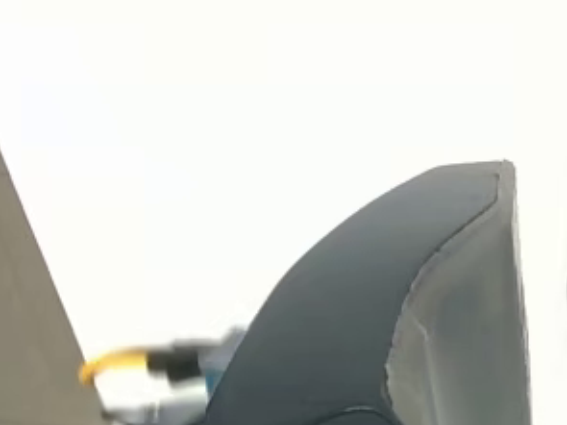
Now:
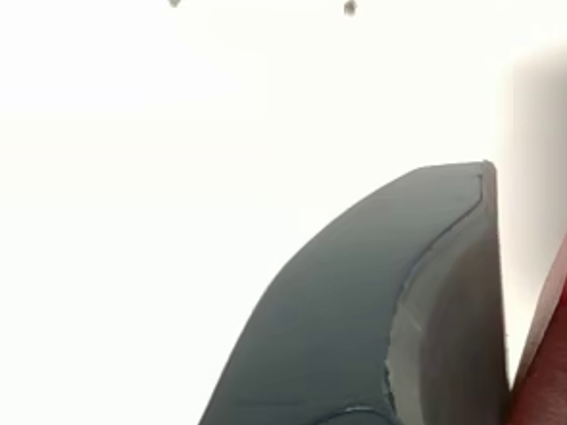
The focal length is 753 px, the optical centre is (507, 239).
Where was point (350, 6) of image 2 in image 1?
out of view
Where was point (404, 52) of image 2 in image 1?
out of view
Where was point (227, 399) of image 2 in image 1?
on the gripper
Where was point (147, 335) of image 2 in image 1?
out of view
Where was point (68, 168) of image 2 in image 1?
out of view
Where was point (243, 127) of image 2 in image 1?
out of view
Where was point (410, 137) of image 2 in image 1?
out of view
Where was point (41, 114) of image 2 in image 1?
out of view
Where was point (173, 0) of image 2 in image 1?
out of view
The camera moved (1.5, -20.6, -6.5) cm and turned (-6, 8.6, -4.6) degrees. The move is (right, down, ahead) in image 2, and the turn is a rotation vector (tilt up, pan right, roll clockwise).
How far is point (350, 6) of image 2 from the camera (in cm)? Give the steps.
Match in image 1: out of view, so can't triangulate
Depth: about 22.1 cm
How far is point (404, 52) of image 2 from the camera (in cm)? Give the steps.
Match in image 1: out of view, so can't triangulate
Depth: about 22.4 cm
